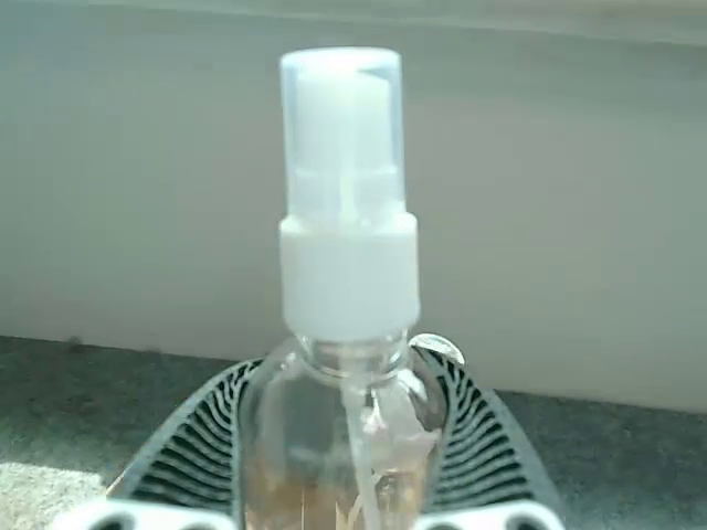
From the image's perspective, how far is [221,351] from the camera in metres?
0.37

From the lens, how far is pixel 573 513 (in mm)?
266

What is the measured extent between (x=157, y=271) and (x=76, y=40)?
0.15 m

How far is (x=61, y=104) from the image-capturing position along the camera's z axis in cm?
31.3

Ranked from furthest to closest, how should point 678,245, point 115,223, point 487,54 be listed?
point 115,223 → point 678,245 → point 487,54

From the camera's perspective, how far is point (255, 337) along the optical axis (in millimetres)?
363

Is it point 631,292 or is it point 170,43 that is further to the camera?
point 631,292

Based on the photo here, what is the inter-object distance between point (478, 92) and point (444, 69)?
0.077 feet

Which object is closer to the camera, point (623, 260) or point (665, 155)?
point (665, 155)

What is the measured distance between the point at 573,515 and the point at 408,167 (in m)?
0.21

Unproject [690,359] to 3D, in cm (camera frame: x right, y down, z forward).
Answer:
(21.6, 6.2, 33.2)

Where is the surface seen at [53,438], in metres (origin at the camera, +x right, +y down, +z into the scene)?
(-0.184, 0.102, 0.293)

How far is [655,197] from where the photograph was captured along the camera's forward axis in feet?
0.96

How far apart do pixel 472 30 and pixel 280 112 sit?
11.8 cm

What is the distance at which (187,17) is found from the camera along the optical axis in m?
0.28

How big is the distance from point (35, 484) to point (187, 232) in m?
0.17

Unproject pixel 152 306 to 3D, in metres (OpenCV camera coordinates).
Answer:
(-0.154, 0.029, 0.363)

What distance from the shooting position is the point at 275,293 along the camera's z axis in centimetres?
34.7

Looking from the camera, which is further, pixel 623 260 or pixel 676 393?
pixel 676 393

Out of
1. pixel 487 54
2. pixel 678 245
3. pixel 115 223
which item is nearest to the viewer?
pixel 487 54

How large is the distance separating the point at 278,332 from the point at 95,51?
0.21 metres

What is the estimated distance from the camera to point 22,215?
34.7cm

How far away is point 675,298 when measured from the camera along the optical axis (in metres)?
0.32
